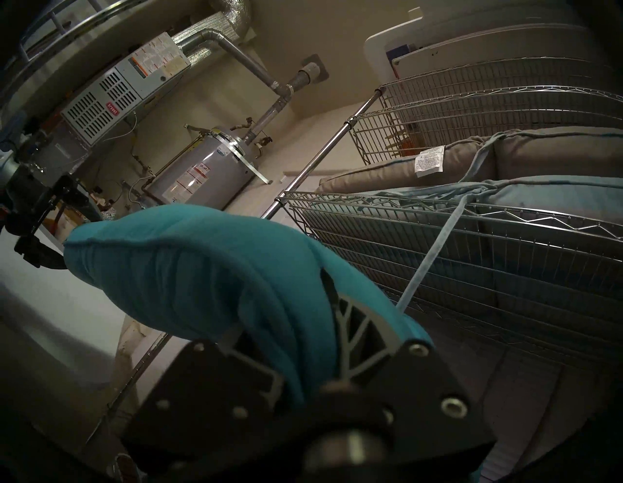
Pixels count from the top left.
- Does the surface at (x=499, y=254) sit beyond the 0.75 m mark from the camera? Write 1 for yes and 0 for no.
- 0
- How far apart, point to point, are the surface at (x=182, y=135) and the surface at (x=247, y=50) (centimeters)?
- Somewhere around 128.8 cm.
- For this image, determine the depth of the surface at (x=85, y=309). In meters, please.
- That's 0.462 m.
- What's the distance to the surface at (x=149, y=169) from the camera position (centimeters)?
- Roughly 207.9 cm from the viewpoint.
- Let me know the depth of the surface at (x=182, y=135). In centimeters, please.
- 234.5 cm from the camera.
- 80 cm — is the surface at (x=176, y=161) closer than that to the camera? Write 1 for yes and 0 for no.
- 0
